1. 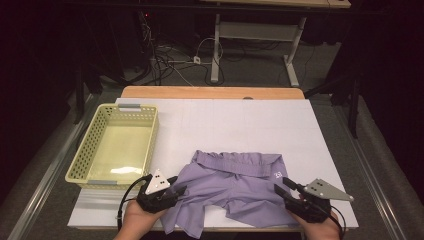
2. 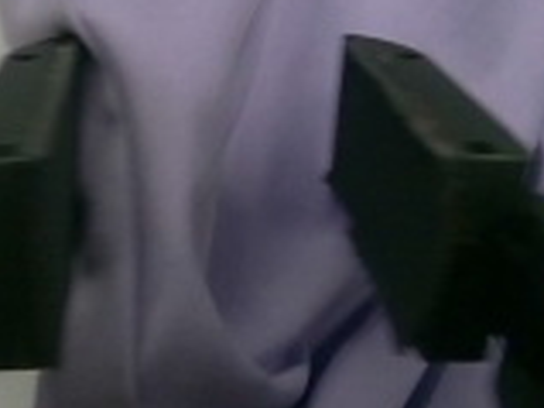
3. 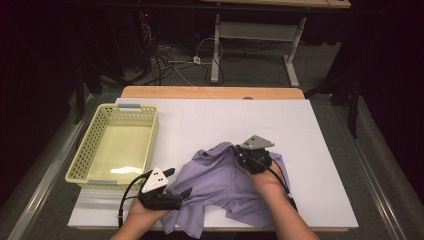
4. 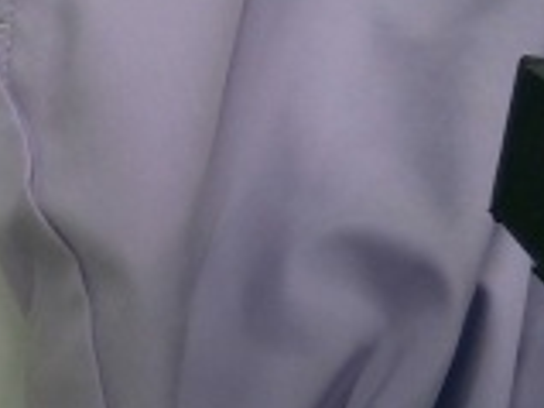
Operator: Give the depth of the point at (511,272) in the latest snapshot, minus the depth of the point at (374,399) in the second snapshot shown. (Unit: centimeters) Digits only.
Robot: 3.6
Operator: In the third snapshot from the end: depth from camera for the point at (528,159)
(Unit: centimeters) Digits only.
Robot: 8.0
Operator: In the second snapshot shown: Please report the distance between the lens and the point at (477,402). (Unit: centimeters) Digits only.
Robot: 11.0
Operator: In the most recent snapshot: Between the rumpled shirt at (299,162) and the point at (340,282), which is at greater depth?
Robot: rumpled shirt at (299,162)
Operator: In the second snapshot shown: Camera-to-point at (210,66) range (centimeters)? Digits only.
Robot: 11.2
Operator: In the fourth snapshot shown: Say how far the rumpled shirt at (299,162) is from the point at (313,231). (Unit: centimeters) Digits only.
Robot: 2.2
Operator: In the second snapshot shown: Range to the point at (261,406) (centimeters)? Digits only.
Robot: 10.3
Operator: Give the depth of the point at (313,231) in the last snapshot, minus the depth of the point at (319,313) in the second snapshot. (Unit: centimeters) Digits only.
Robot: 2.7
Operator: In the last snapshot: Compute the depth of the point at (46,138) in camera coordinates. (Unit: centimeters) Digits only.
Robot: 12.1
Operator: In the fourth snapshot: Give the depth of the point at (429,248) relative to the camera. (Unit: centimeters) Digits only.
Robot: 13.4
